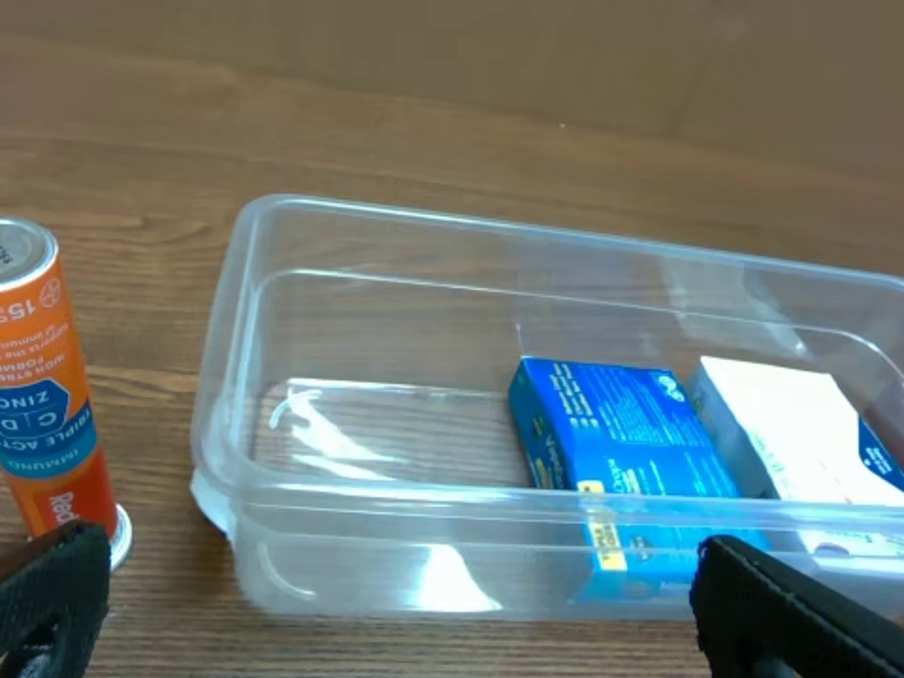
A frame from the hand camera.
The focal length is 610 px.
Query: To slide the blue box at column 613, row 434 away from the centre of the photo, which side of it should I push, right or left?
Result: Left
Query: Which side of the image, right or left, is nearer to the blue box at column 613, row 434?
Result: Right
